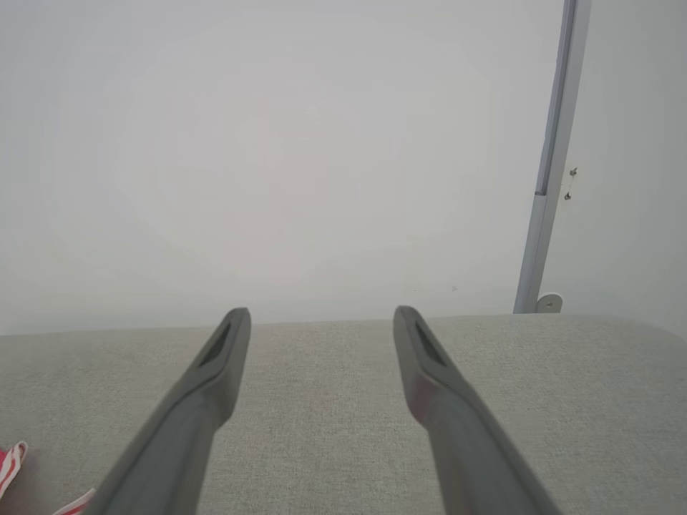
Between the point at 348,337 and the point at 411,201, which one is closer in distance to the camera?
the point at 348,337

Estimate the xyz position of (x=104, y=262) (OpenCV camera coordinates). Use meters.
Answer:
(-0.407, 0.008, 0.573)

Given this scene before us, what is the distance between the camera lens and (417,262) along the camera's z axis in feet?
1.935

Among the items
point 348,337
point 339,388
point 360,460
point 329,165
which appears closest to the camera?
point 360,460

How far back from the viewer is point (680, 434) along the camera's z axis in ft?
0.944

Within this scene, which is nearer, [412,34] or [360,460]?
[360,460]

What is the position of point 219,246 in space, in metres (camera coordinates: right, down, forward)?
(-0.202, -0.017, 0.567)

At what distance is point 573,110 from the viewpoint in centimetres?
54.9

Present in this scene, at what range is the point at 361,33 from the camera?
452mm

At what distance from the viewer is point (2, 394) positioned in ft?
1.175

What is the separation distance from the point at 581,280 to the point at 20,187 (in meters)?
0.967

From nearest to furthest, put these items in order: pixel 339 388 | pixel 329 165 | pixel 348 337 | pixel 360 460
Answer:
pixel 360 460
pixel 339 388
pixel 348 337
pixel 329 165

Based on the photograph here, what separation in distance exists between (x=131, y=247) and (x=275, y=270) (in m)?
0.242

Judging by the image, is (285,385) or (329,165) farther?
(329,165)

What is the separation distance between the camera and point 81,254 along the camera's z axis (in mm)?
566

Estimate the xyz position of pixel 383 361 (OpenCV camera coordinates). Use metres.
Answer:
(0.042, 0.110, 0.381)

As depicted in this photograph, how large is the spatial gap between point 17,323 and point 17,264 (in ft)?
0.452

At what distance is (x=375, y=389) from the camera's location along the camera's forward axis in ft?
1.122

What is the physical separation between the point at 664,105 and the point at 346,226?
50.7 cm

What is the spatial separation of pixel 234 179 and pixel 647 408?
530 millimetres

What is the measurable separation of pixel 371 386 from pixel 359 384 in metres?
0.011

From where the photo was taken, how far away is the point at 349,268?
23.28 inches

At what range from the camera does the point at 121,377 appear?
37.4 cm
